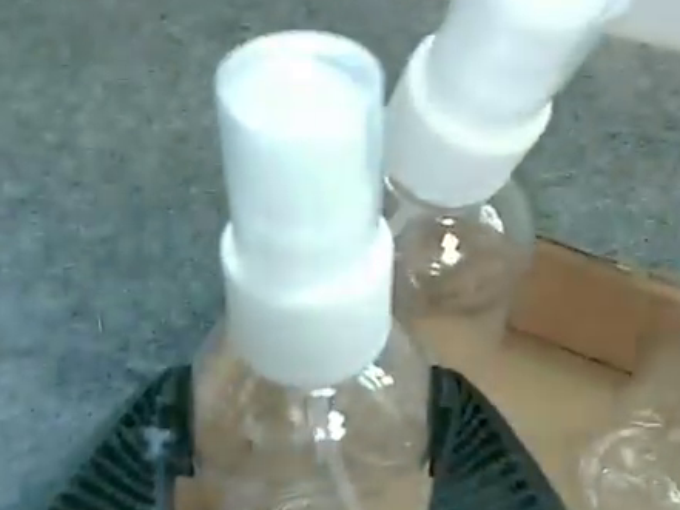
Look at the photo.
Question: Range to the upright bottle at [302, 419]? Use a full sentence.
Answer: From the viewpoint of this photo, the upright bottle at [302, 419] is 4.1 inches away.

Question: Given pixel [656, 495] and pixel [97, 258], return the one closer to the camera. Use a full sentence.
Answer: Between pixel [656, 495] and pixel [97, 258], the one closer to the camera is pixel [656, 495].

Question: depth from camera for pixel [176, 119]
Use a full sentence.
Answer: From the viewpoint of this photo, pixel [176, 119] is 10.6 inches away.

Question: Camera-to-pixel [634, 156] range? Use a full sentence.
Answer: The z-distance from the camera to pixel [634, 156] is 10.2 inches.

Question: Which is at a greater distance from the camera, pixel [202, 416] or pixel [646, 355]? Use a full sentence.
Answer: Comparing how far pixel [202, 416] and pixel [646, 355] are from the camera, the farther is pixel [646, 355].

